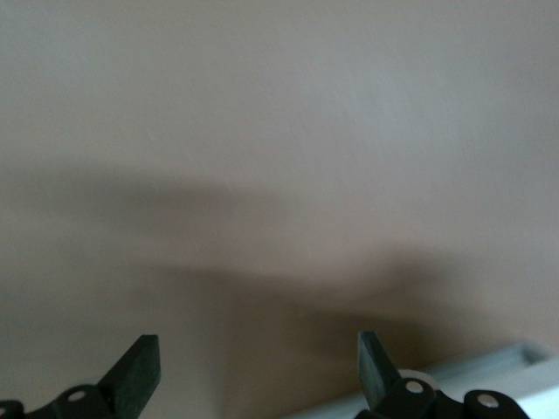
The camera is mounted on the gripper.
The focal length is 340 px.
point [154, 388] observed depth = 14.5 cm
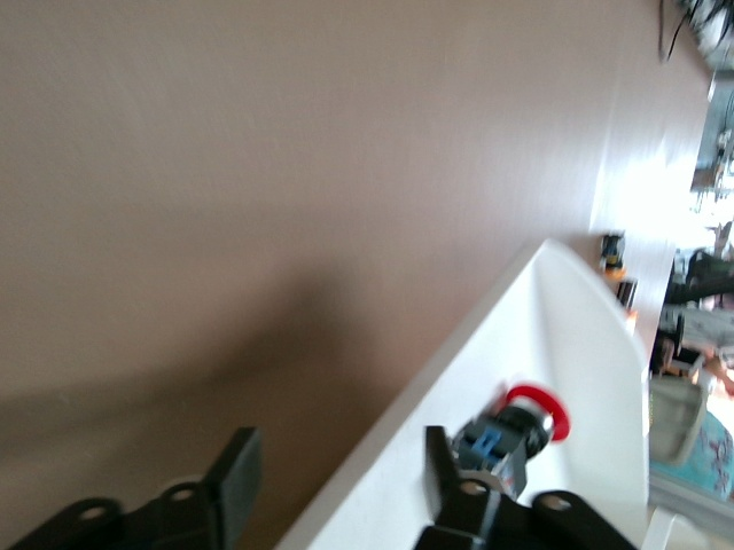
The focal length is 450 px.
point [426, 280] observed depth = 41.9 cm
